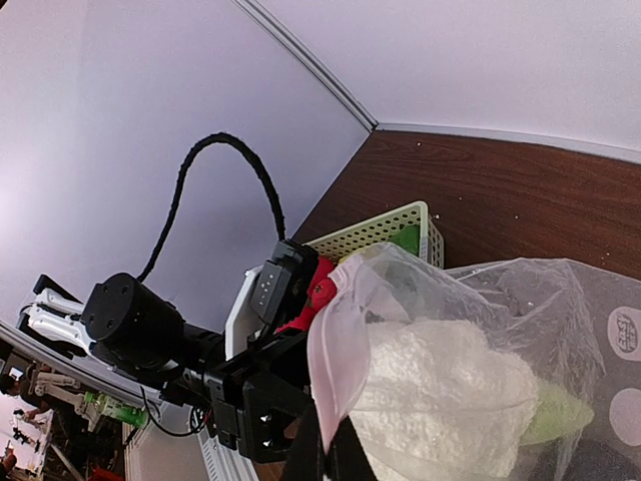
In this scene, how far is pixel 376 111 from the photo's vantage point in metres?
0.828

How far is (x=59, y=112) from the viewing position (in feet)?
1.790

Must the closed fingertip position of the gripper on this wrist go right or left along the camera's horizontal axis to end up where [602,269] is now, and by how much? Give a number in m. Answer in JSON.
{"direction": "right", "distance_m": 0.309}

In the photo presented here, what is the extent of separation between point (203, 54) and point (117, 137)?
270 mm

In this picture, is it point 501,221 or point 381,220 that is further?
point 381,220

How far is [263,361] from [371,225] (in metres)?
0.336

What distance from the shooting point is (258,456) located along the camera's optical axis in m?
0.184

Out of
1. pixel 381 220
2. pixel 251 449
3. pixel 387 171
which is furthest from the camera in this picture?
pixel 387 171

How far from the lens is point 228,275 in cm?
84.3

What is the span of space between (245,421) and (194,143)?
674mm

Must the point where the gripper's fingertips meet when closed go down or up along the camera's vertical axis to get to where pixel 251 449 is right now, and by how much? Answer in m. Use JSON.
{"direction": "down", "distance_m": 0.079}

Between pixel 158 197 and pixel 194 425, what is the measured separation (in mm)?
530

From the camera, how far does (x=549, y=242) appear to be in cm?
36.3

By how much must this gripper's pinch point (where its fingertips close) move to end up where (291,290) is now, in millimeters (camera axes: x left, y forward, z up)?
(23, 121, 22)

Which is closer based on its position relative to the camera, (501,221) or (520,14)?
(520,14)

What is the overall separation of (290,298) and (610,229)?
14.74 inches

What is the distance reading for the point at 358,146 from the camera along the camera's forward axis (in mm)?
903

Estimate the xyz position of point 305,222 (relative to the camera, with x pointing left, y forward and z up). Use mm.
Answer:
(48, 822, 39)

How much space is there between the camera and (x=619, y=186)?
316mm

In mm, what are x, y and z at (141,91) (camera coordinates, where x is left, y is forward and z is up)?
(405, 625, 324)

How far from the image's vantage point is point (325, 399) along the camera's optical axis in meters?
0.082

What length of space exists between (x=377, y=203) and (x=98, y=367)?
2.734ft

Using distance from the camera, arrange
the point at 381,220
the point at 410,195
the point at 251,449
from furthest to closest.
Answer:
the point at 410,195
the point at 381,220
the point at 251,449

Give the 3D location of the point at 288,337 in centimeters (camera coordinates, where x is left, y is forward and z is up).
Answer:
(2.7, 24.6, -7.3)

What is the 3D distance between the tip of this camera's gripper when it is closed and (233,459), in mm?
585

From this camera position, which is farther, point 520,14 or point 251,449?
point 520,14

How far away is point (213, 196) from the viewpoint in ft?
2.535
